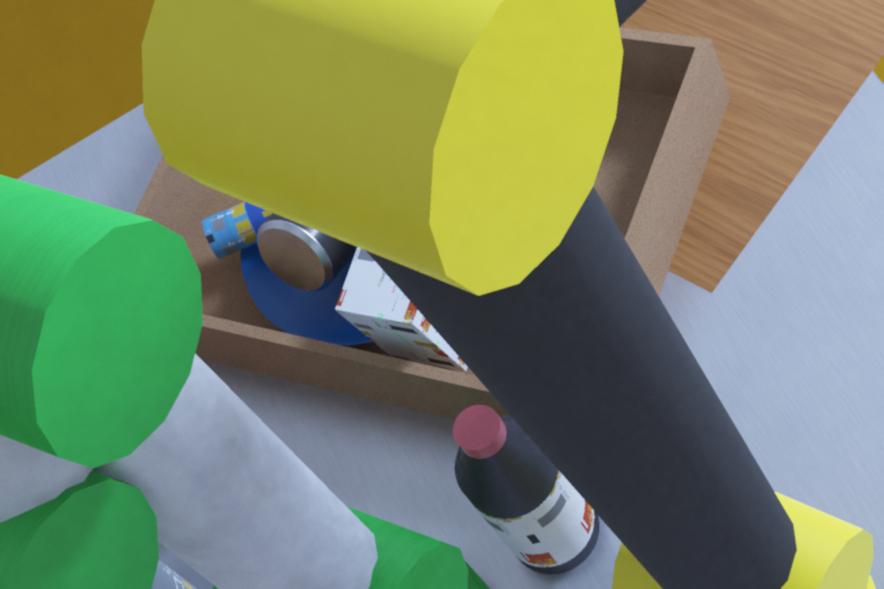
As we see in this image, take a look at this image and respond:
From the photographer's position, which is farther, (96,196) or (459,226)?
(96,196)

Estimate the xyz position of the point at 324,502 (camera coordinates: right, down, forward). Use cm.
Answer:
(-6.6, 11.6, 100.6)

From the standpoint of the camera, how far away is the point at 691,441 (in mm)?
799

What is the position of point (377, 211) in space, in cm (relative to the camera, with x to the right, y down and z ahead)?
(-1.9, -2.5, 53.5)

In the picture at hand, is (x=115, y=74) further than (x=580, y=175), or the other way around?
(x=115, y=74)

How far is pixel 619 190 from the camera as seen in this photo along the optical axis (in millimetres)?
1343

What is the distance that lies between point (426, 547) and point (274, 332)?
0.270 m

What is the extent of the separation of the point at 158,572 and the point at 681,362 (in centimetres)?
55.9

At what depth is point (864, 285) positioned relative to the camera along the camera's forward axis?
4.086 ft

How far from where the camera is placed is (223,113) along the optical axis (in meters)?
0.556

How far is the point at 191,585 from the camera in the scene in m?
1.281

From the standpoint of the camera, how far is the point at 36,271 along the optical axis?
0.735 meters

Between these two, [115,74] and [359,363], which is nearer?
[359,363]

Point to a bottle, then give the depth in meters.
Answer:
(522, 492), 1.113 meters

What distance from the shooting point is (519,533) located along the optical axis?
3.787ft

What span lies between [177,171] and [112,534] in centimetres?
60.4

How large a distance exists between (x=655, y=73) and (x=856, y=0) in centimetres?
16.4

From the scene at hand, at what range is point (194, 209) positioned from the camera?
144.5 centimetres
